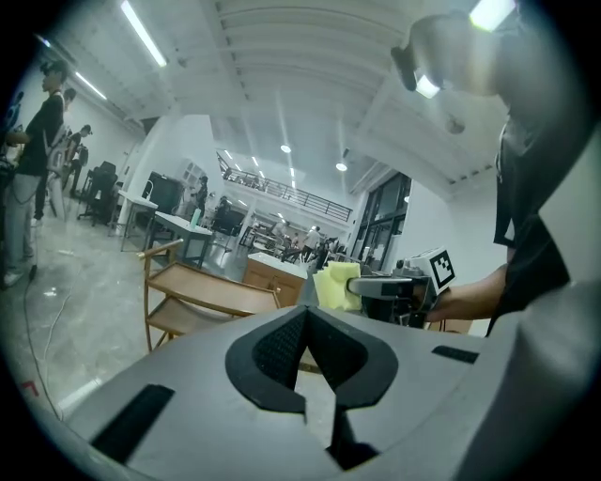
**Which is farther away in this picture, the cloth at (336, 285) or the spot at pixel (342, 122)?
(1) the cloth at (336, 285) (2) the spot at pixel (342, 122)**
(2) the spot at pixel (342, 122)

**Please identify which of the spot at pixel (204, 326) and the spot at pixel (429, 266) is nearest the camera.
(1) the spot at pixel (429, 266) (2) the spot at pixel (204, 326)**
(1) the spot at pixel (429, 266)

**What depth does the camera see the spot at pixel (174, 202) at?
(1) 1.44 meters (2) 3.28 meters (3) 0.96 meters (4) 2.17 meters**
(4) 2.17 meters

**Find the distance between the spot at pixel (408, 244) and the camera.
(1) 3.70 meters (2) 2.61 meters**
(2) 2.61 meters

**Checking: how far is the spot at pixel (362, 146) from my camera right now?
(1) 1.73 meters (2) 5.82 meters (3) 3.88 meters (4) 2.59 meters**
(1) 1.73 meters

